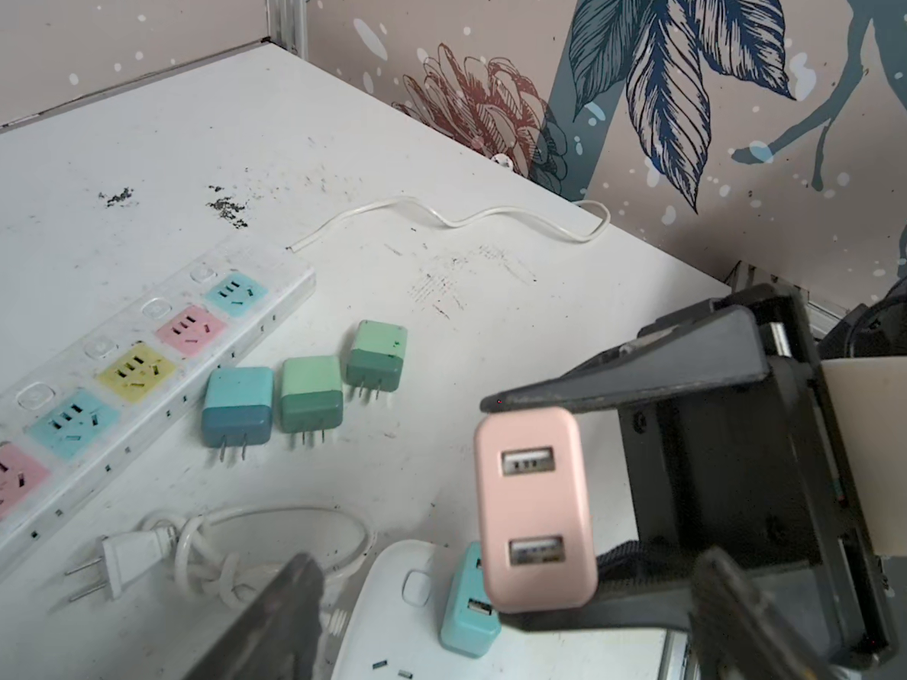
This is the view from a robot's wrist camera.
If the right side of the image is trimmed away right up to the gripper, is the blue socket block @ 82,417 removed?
no
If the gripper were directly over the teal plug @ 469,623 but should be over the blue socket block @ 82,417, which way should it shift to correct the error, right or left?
left
